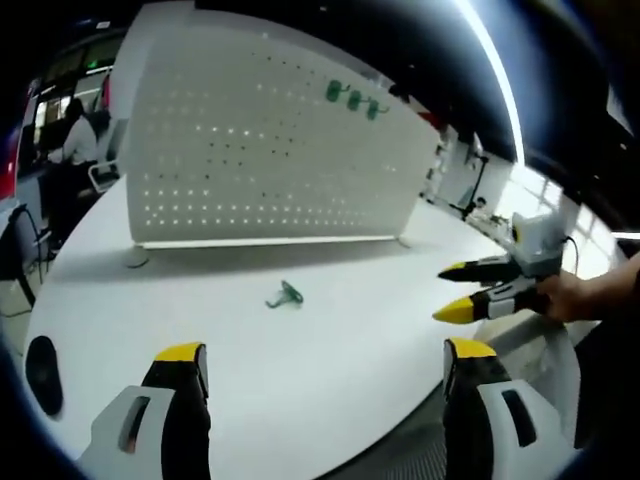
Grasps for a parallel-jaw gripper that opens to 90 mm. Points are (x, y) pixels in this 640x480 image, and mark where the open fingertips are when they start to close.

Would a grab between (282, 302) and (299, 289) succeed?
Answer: Yes

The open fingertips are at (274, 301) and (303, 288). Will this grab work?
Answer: Yes

